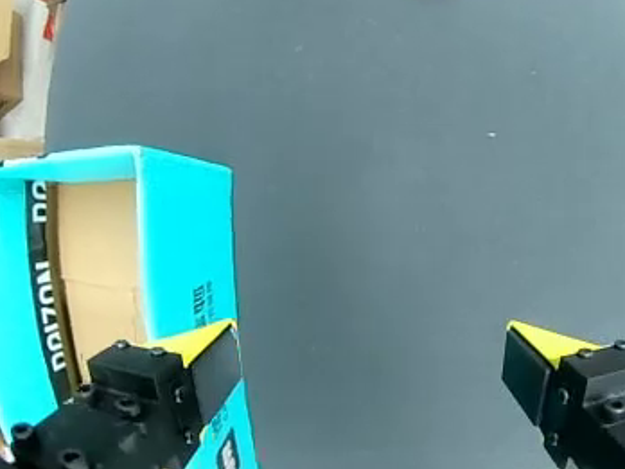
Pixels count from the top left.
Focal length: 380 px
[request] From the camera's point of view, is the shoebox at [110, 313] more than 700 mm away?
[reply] No.
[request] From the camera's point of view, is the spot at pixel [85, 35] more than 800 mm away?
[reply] No.
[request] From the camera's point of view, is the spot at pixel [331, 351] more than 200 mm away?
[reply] Yes.
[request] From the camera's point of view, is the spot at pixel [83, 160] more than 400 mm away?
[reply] No.
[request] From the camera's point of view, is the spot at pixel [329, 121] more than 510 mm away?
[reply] No.
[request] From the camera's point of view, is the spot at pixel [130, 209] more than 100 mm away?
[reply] Yes.
